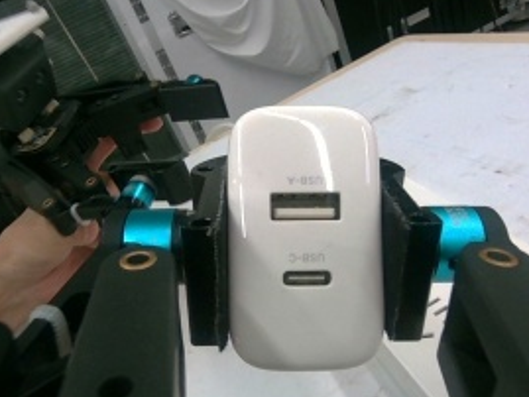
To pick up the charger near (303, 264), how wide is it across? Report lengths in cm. Close to 3.3 cm.
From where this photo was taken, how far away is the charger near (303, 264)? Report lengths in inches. It's roughly 3.8 in from the lens.
